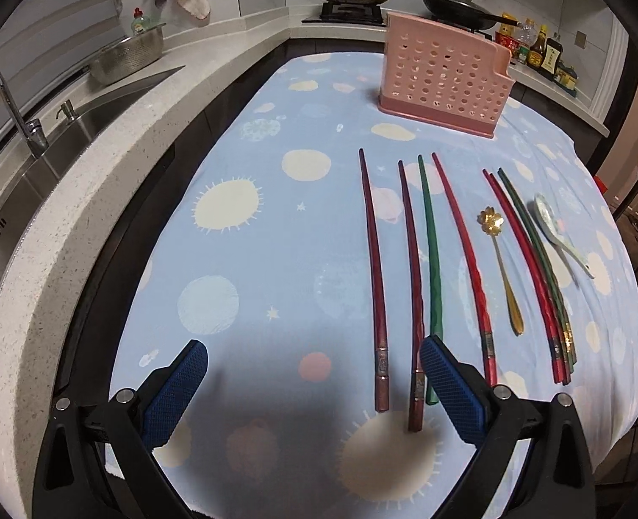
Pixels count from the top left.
Report the depth value at the spot at (176, 191). Report lengths in inches. Roughly is fine. Leave out the unit.
11

Which is closest to the camera between the spot at (218, 248) and the spot at (287, 356)?
spot at (287, 356)

Out of the spot at (148, 72) and the spot at (529, 317), which is closer in?
spot at (529, 317)

Quick sanity check: the spot at (113, 246) more than 14 in out from the camera? Return a boolean.
False

Estimate how far from the lens the spot at (410, 221) is. Report lengths in inches. Roughly is fine. Leave out the unit.
8

How far apart, point to point, are the spot at (176, 191) and the spot at (113, 246)? Report lengths in inches. Roughly is fine. Leave out the unit.
4

The spot at (148, 72) is how far from the spot at (410, 221)? Report lengths in inches. Roughly is fine. Leave out the unit.
26

